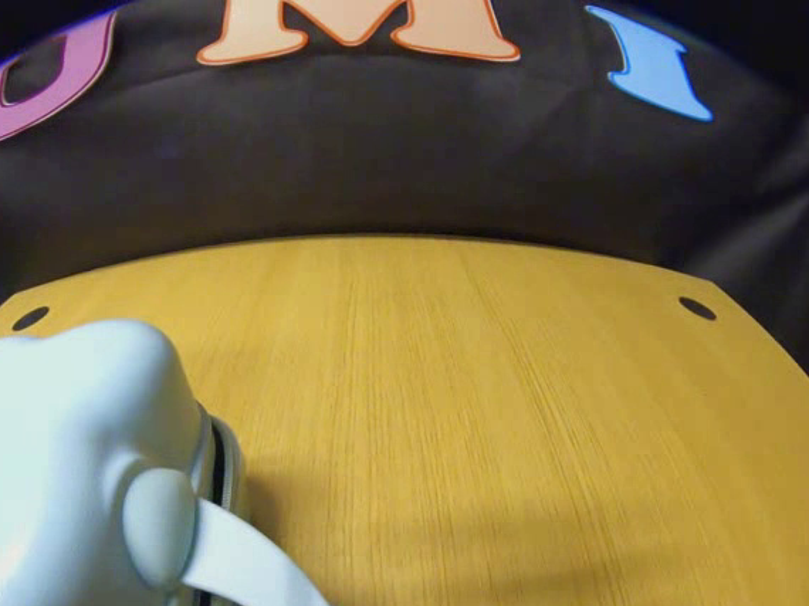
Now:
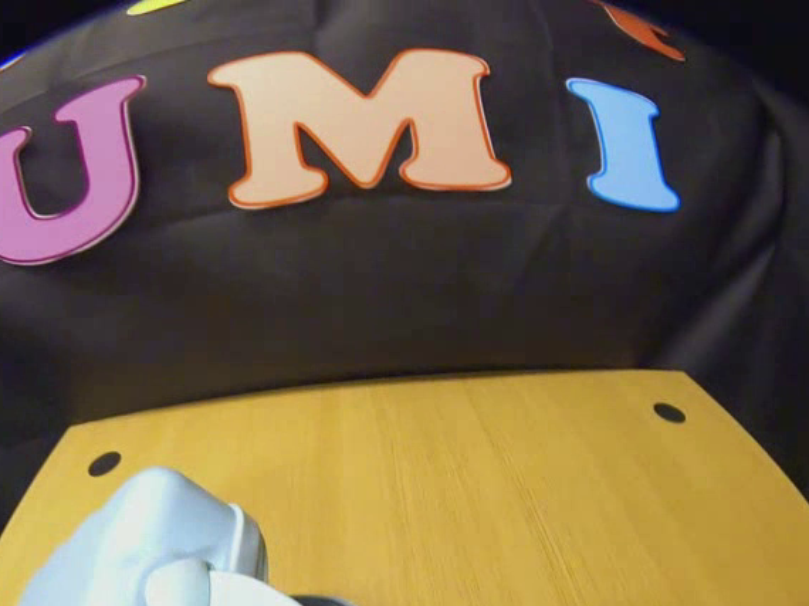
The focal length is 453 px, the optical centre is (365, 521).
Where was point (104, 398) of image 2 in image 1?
[50, 262]
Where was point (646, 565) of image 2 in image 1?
[675, 461]
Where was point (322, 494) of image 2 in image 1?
[254, 344]
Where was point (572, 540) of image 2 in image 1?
[577, 414]
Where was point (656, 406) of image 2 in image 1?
[682, 299]
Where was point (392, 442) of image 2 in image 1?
[355, 296]
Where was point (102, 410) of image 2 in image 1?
[47, 275]
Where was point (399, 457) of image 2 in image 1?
[360, 310]
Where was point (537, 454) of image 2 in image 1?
[536, 322]
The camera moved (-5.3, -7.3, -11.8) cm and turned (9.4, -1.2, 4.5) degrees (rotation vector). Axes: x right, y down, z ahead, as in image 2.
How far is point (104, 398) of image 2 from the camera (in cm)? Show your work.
In image 1: (50, 262)
Lens distortion: too large to triangulate
Depth: about 62.4 cm
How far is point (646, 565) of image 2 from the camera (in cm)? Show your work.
In image 1: (675, 461)
Lens distortion: too large to triangulate
Depth: about 39.8 cm
